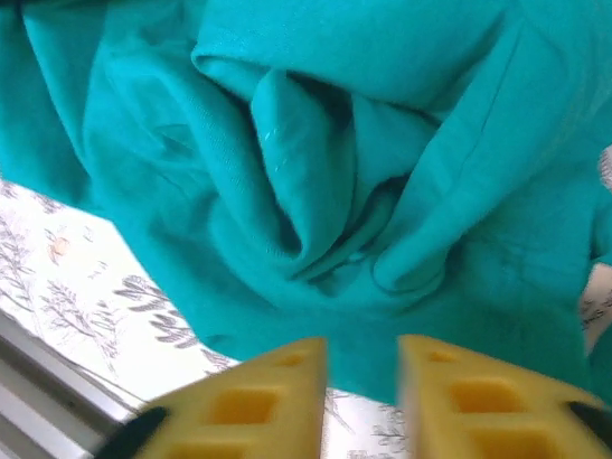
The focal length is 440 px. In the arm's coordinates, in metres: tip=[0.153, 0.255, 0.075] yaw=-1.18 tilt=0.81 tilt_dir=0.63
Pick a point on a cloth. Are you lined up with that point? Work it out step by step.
Cloth: pixel (339, 137)
Spot straight below the gripper: (407, 350)
Offset right in the picture ~ -0.006 m
Offset up in the picture ~ 0.056 m
Picture right, in the arm's axes = (cos(yaw), sin(yaw)) = (cos(-1.18), sin(-1.18)) = (0.381, -0.925)
Picture up, in the arm's axes = (-sin(yaw), cos(yaw)) = (0.925, 0.381)
Move = offset right * picture right + offset up * picture up = -0.006 * (0.381, -0.925) + 0.056 * (0.925, 0.381) = (0.050, 0.027) m
New position = tip + move = (0.153, 0.255) + (0.050, 0.027) = (0.203, 0.282) m
Length of the move = sqrt(0.050**2 + 0.027**2) = 0.057 m
Lined up (within 0.02 m)? 0.057 >= 0.02, so no
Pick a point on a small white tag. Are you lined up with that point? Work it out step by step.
Small white tag: pixel (610, 290)
Spot straight below the gripper: (407, 350)
Offset right in the picture ~ 0.065 m
Offset up in the picture ~ 0.016 m
Picture right, in the arm's axes = (cos(yaw), sin(yaw)) = (cos(-1.18), sin(-1.18)) = (0.381, -0.925)
Picture up, in the arm's axes = (-sin(yaw), cos(yaw)) = (0.925, 0.381)
Move = offset right * picture right + offset up * picture up = 0.065 * (0.381, -0.925) + 0.016 * (0.925, 0.381) = (0.040, -0.054) m
New position = tip + move = (0.153, 0.255) + (0.040, -0.054) = (0.193, 0.201) m
Length of the move = sqrt(0.040**2 + (-0.054)**2) = 0.067 m
Lined up (within 0.02 m)? 0.067 >= 0.02, so no
